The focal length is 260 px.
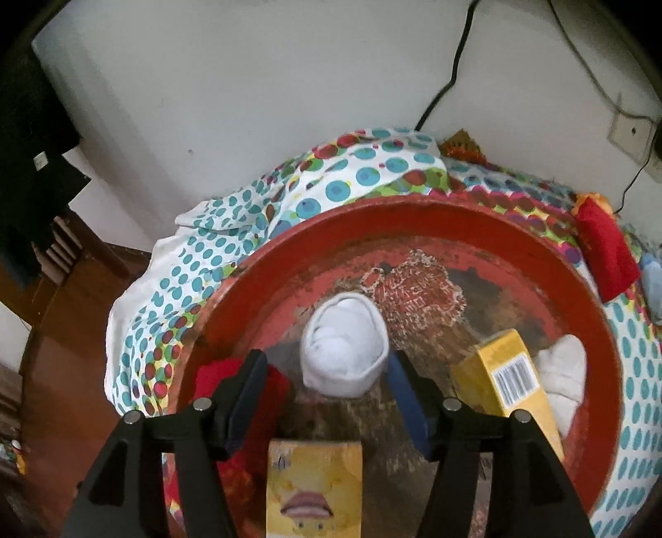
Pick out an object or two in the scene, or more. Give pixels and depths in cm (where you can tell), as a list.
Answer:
- yellow face-printed box (315, 488): 10.0 cm
- round red tray (455, 211): 18.3 cm
- rolled white sock (344, 348): 13.4 cm
- red cloth (232, 373)

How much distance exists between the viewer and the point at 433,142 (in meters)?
0.268

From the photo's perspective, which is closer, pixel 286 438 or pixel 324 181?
pixel 286 438

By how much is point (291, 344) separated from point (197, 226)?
43.4 cm

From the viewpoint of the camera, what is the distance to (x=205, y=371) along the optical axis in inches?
5.16

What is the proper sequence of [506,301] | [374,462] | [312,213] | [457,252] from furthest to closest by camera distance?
[312,213], [457,252], [506,301], [374,462]

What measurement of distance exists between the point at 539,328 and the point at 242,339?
0.238m

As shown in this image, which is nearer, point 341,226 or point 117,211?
point 341,226

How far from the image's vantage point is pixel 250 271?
171 mm

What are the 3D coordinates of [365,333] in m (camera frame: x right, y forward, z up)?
(0.022, 0.140, -0.027)

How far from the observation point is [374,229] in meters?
0.203

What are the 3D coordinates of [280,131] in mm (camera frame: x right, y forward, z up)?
(-75, 355, 250)

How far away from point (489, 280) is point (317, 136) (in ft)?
1.047

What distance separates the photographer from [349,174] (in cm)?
24.4

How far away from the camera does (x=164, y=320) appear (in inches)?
13.24

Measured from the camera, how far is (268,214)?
1.077ft

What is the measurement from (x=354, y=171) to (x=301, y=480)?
264 mm

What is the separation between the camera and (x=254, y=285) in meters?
0.178
